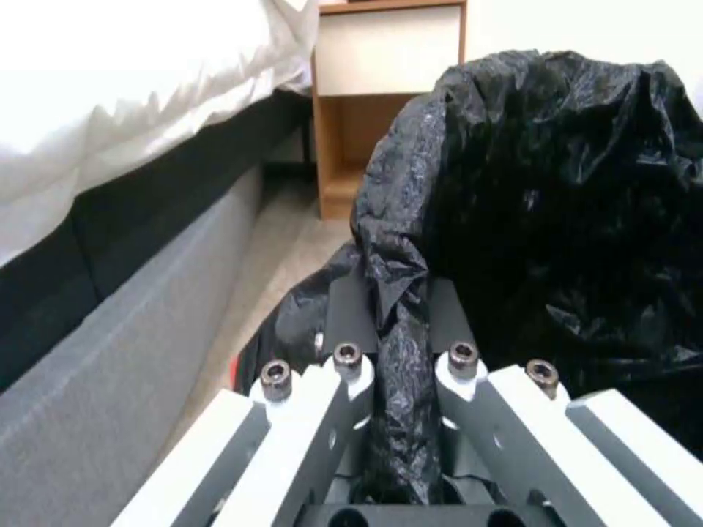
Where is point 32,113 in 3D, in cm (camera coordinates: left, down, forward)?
(25.6, -9.1, 28.4)

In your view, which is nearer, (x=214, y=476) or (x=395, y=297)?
(x=214, y=476)

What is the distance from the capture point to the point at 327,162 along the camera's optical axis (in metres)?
1.07

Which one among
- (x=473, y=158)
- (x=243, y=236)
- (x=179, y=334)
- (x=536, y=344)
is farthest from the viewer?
(x=243, y=236)

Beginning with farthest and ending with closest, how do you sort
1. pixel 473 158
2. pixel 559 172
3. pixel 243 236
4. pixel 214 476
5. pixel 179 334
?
pixel 243 236
pixel 179 334
pixel 559 172
pixel 473 158
pixel 214 476

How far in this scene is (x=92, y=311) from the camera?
1.400ft

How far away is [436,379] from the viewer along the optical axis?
92 mm

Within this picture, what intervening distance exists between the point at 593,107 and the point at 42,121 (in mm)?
388

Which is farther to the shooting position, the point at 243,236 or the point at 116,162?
the point at 243,236

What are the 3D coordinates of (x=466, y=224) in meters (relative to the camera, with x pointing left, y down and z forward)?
(-0.053, -0.015, 0.169)

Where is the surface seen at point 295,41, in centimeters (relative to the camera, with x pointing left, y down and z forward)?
(13.3, -38.5, 81.7)

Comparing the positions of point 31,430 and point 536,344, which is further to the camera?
point 31,430

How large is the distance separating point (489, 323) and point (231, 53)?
1.823ft

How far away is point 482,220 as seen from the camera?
0.17m

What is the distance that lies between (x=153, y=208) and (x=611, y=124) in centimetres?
53.6

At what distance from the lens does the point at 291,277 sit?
0.85 metres

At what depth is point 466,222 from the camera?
0.552ft

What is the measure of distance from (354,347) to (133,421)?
0.48 meters

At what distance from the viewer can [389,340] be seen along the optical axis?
0.10 meters

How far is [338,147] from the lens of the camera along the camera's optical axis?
1.22 metres

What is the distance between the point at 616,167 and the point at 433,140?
0.11 m

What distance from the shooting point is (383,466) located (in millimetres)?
89

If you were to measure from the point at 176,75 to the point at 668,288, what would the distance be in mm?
513
